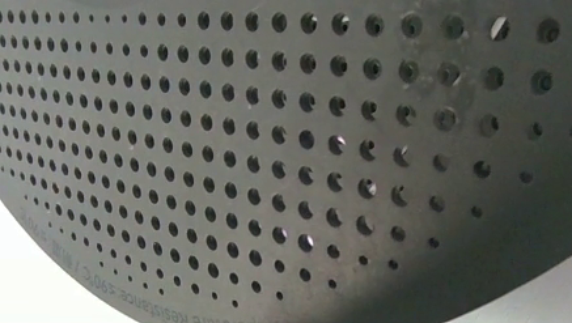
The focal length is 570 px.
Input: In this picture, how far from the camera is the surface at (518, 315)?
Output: It's 123 mm away.
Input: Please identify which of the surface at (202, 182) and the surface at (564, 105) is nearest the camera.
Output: The surface at (564, 105) is closer to the camera.
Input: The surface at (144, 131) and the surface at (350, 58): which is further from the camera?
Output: It would be the surface at (144, 131).
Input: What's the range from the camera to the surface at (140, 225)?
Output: Maybe 109 mm.
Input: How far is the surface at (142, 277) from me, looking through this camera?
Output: I'd say 111 mm.
